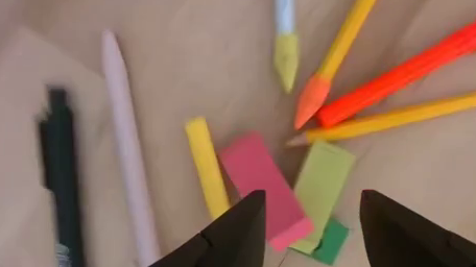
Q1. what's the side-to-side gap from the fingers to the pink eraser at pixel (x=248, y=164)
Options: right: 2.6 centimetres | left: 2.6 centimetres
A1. left: 2.6 centimetres

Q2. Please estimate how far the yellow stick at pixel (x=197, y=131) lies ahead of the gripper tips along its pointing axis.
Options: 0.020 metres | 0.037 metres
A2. 0.037 metres

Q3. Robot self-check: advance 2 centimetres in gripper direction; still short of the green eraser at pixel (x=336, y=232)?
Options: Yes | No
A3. Yes

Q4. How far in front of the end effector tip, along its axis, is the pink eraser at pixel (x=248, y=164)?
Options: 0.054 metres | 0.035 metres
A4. 0.035 metres

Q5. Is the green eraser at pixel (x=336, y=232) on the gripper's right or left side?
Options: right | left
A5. right

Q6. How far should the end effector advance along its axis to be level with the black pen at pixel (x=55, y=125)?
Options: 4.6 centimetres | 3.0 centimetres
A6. 3.0 centimetres

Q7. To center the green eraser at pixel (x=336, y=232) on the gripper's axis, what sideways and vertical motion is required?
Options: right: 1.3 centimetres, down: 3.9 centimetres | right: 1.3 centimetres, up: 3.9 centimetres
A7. right: 1.3 centimetres, down: 3.9 centimetres

